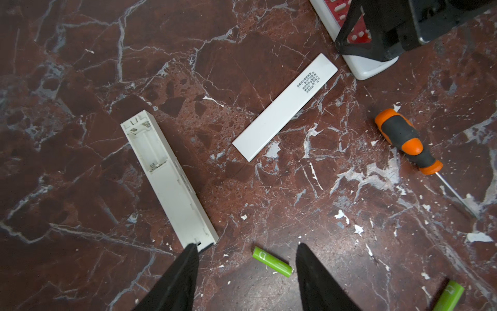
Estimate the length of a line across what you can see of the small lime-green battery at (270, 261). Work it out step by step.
Physical span ≈ 4.4 cm
Edge pixels: (253, 251), (291, 273)
Span in pixels = sqrt((291 - 253)^2 + (273 - 251)^2) = 44 px
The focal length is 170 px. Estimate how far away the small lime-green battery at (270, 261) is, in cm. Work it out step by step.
Distance = focal length * physical span / span in pixels = 170 * 4.4 / 44 = 17.0 cm
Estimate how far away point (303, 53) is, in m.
0.22
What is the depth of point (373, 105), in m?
0.21
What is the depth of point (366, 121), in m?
0.21
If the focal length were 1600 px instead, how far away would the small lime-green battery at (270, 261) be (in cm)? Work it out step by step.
Distance = focal length * physical span / span in pixels = 1600 * 4.4 / 44 = 160.0 cm
